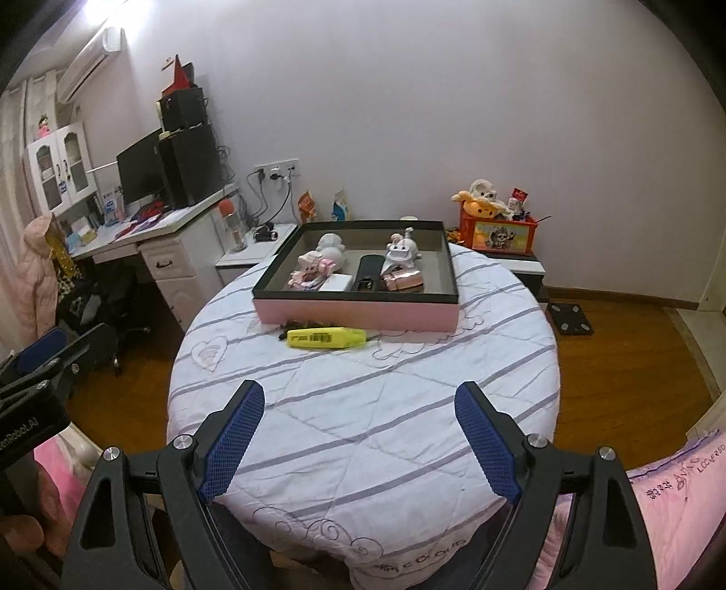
Now find how far the pink tray near column 359, row 313 is from the dark case near column 369, row 271. -> Around 4.6 in.
What's the camera depth reading for the yellow marker near column 327, row 338? -> Around 13.9 in.
In this photo, does the pink tray near column 359, row 313 lie less than 25 in from the point the shot was taken from? Return a boolean. -> True
Is it more than 10 in from the camera to the dark case near column 369, row 271? Return a boolean. -> True
If you measured straight from the yellow marker near column 327, row 338 to the spot at pixel column 152, row 151 with a ruler, what would you get? -> Around 61.5 in.
Where along the depth axis is the spot at pixel column 246, row 395, counting from the camera? -> Around 3.8 in.
How far is the spot at pixel column 403, row 431 from me, looking through this camera? -> Around 10.1 in.
